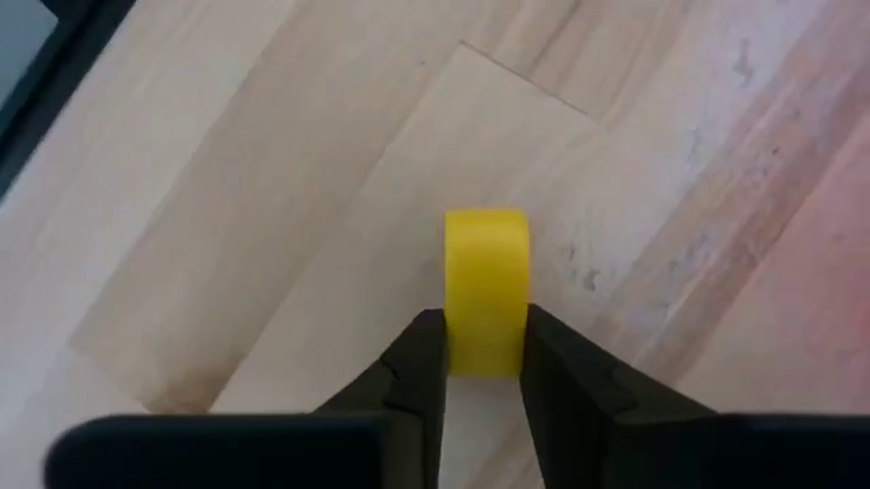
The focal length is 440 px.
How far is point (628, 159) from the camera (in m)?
0.110
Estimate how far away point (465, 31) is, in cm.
11.7
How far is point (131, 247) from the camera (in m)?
0.125
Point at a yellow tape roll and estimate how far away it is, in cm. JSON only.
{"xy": [487, 266], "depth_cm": 9.3}
